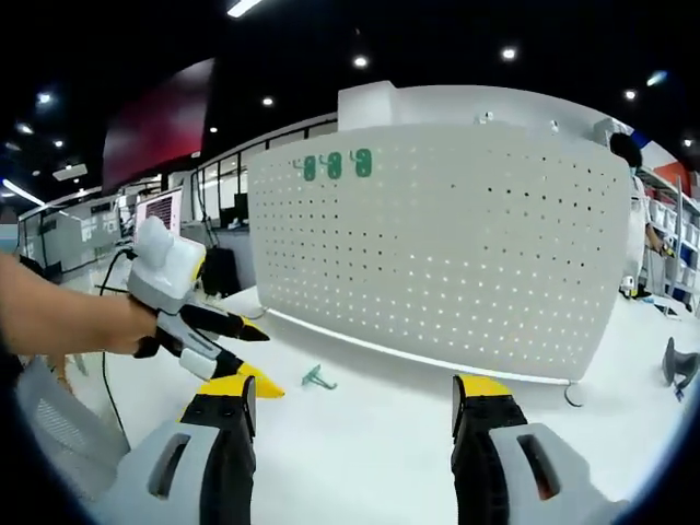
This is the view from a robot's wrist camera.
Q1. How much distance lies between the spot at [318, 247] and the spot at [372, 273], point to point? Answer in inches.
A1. About 4.3 inches.

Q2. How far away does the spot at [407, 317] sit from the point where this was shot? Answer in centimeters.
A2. About 35.5 centimeters.

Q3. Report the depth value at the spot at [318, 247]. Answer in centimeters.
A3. About 40.4 centimeters.

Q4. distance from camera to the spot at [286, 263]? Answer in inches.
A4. About 18.0 inches.

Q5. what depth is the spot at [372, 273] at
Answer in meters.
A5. About 0.366 meters.

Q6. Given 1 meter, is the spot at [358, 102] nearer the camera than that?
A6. Nope.

